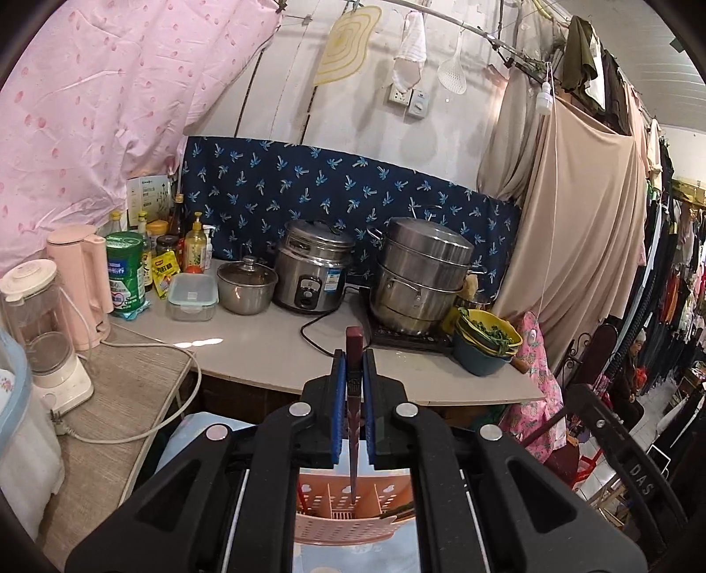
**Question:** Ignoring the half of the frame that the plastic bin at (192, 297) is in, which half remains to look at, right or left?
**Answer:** right

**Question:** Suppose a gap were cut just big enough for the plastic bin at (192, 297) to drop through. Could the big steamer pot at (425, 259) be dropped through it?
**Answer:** no

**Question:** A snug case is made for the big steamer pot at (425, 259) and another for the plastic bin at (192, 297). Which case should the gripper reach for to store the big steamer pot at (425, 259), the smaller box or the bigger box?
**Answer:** the bigger box

